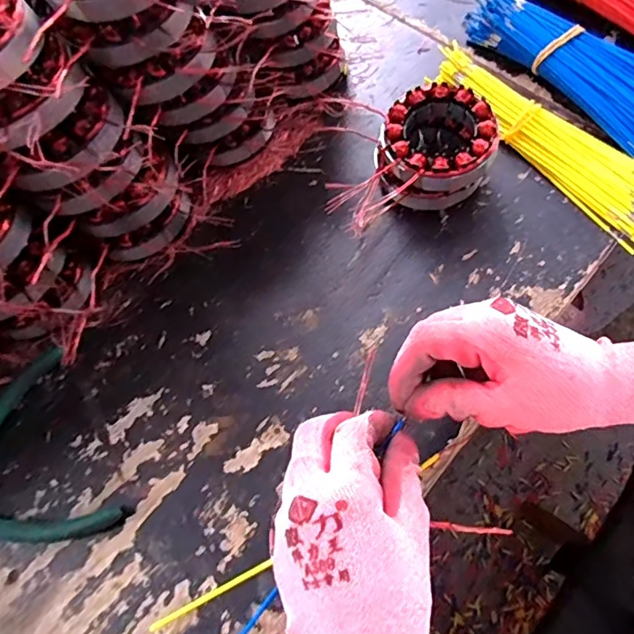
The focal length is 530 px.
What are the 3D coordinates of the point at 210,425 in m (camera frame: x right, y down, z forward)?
(-0.070, 0.073, 0.395)

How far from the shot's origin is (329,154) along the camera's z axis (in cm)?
47.0

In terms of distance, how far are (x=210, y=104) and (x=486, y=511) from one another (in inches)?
28.63

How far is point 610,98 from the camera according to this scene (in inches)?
15.77

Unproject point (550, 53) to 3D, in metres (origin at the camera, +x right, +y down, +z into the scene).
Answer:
(0.206, -0.233, 0.421)

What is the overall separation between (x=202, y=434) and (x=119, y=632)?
0.118m

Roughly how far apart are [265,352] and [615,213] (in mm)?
291

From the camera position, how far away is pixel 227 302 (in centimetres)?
43.1

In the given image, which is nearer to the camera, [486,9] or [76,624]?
[76,624]

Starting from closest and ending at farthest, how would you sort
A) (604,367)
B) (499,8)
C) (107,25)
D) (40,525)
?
(604,367) < (107,25) < (40,525) < (499,8)

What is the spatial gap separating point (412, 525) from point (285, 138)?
350 mm

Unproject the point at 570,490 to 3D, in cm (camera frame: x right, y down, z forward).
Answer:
(40.8, 27.5, 81.6)

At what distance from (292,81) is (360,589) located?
40.1 cm

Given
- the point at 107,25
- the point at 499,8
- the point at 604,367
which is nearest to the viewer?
the point at 604,367

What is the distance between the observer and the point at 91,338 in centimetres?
44.4

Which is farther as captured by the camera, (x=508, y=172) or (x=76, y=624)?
(x=508, y=172)

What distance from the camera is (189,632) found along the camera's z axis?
0.347m

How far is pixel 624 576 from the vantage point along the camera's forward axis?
1.385ft

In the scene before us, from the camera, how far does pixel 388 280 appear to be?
0.407 metres

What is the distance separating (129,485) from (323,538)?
192 millimetres

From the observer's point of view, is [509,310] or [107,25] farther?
[107,25]

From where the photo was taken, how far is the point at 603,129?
1.331 ft

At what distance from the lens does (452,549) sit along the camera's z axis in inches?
32.68
